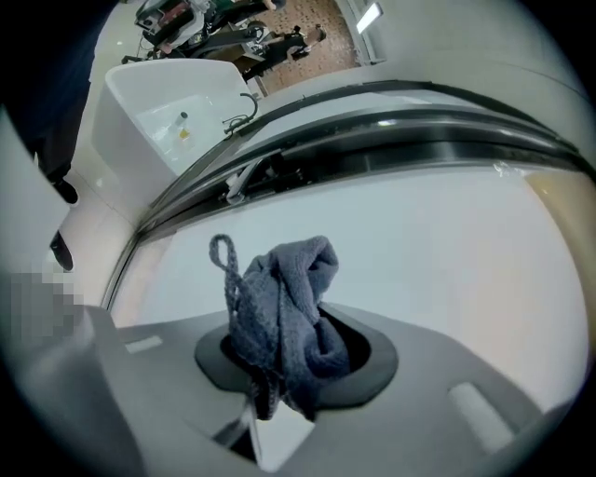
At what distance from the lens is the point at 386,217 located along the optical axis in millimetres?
139

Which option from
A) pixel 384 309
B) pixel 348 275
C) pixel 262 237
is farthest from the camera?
pixel 262 237

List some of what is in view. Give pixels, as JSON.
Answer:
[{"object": "bunched grey-blue cloth", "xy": [285, 313]}]

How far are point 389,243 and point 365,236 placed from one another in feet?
0.083

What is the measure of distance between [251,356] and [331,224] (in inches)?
5.73

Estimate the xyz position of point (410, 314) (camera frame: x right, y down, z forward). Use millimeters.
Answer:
(85, 60, 81)

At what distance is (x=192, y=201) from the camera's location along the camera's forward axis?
0.365 m

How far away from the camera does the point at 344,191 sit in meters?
0.188

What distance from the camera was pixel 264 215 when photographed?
224 mm

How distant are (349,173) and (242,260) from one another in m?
0.201

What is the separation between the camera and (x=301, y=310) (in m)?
0.081

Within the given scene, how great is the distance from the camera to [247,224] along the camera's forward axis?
0.227 metres

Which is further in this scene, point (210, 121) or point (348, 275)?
point (210, 121)

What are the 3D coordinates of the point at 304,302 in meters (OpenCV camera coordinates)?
(0.004, 0.042, 0.082)

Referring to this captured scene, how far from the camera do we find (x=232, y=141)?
1335 mm

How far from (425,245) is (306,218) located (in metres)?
0.137

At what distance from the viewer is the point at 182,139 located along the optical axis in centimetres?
80.9

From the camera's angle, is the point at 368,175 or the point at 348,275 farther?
the point at 368,175
